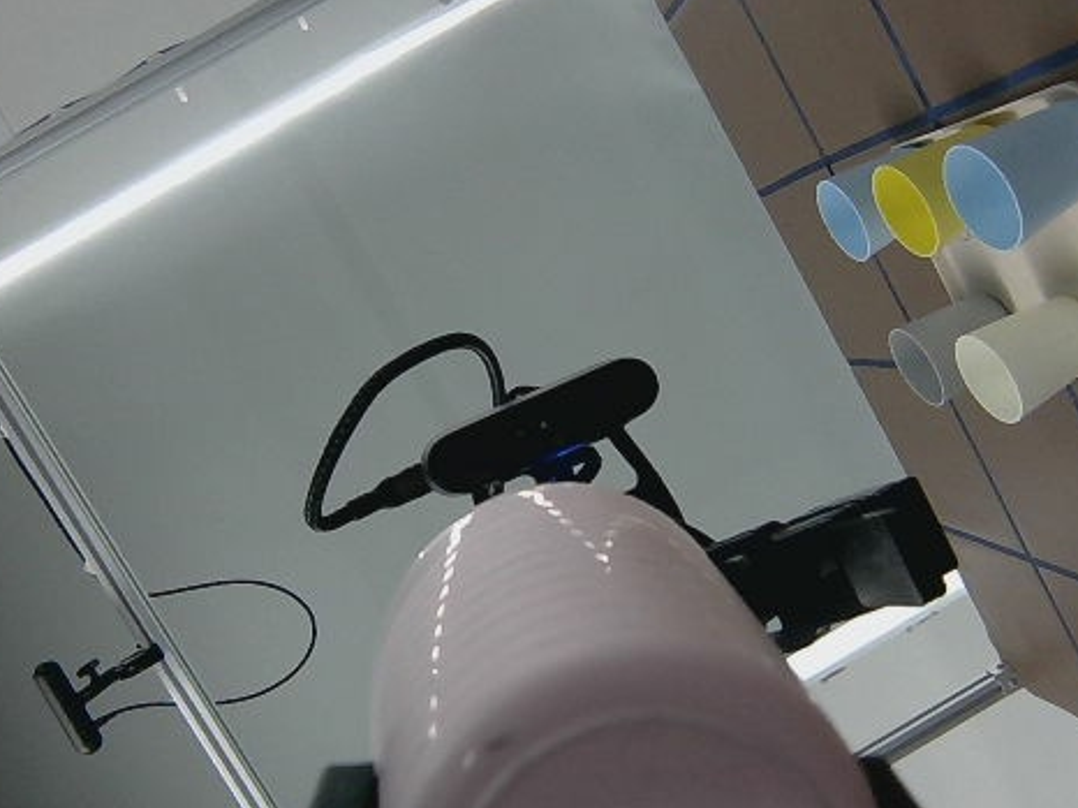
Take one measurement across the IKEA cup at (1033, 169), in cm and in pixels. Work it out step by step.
Physical span ≈ 6.3 cm
Edge pixels: (1005, 126), (1061, 211)
Span in the image = √((1061 − 1005)² + (211 − 126)²) = 102 px
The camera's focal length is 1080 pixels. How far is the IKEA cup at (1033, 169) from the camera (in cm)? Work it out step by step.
Distance = focal length × physical span / span in the image = 1080 × 6.3 / 102 = 66.7 cm
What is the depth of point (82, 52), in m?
2.33
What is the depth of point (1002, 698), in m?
1.41
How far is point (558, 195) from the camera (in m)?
2.44
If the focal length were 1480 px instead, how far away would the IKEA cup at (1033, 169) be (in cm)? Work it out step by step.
Distance = focal length × physical span / span in the image = 1480 × 6.3 / 102 = 91.4 cm
